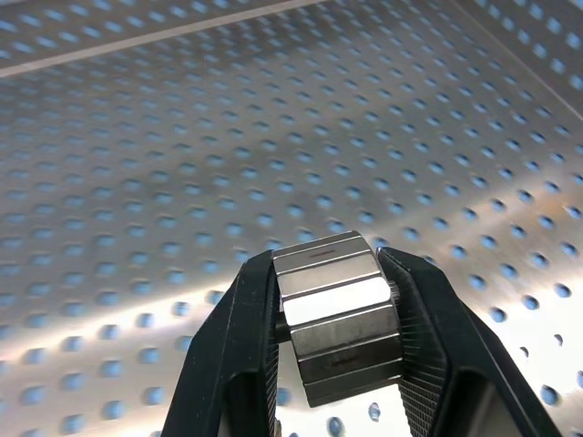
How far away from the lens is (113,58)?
27.0 cm

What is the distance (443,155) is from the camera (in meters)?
0.217

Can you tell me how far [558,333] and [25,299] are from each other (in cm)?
25.8

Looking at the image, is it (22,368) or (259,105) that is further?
(259,105)

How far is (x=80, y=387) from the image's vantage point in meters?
0.154

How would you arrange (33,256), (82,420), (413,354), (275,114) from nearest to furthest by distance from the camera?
(413,354) → (82,420) → (33,256) → (275,114)

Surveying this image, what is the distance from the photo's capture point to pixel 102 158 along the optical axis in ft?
0.736

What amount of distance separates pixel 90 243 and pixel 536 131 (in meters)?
0.274

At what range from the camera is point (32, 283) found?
18.3 cm

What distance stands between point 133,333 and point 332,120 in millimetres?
169

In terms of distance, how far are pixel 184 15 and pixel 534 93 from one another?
0.875ft

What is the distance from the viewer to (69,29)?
0.934ft

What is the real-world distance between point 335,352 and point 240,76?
23.0 centimetres

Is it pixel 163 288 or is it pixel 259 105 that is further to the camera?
pixel 259 105

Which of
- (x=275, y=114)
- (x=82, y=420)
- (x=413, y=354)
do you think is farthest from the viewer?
(x=275, y=114)

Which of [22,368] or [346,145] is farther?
[346,145]

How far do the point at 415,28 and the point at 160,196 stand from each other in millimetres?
229

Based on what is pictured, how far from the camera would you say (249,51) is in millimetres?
270

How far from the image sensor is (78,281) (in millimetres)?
183

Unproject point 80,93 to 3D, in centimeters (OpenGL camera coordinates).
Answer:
(-14.7, 8.9, -25.4)

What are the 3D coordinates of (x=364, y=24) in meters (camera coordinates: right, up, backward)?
(0.061, 0.153, -0.281)

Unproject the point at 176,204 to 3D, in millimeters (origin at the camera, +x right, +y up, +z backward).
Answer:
(-62, 8, -202)

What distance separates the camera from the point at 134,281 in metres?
0.178
